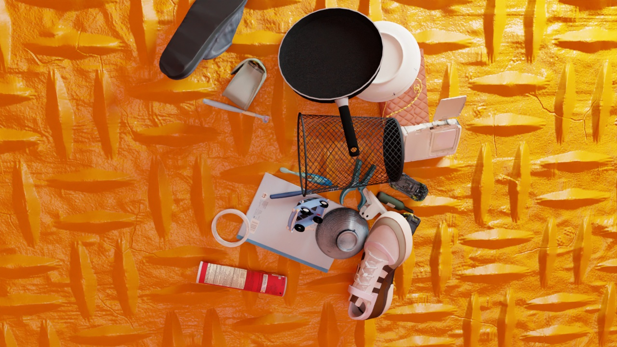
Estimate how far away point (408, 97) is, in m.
0.995
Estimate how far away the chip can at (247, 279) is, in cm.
108.8
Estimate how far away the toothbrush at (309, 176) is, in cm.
106.8
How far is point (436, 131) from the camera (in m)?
0.990
